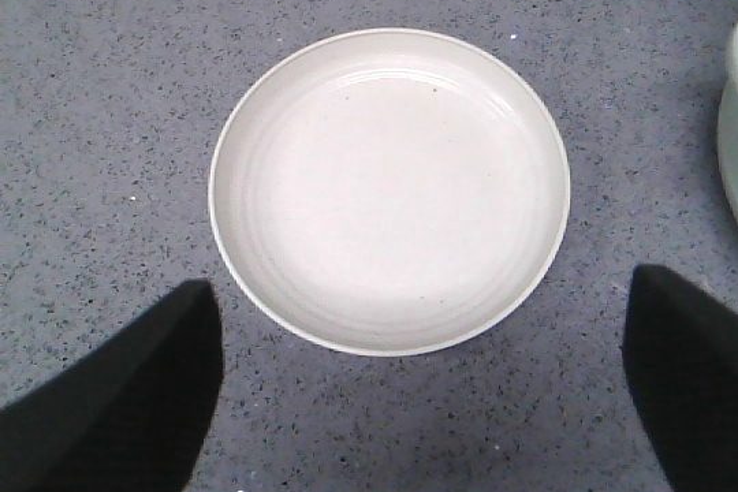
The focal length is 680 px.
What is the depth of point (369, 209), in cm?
37.7
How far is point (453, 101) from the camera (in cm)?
40.9
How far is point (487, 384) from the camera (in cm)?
34.1
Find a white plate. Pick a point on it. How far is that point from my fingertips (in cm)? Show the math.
Where the fingertips would meet: pixel (423, 318), depth ≈ 12.0 cm
White plate: pixel (390, 192), depth ≈ 38.3 cm
Ahead = object depth − fingertip depth = 38.3 − 12.0 = 26.3 cm
Right of the fingertips ≈ -1.8 cm
Down from the fingertips ≈ -0.5 cm
Total distance = √(ahead² + right² + down²) = √(26.3² + (-1.8)² + (-0.5)²) = 26.4 cm
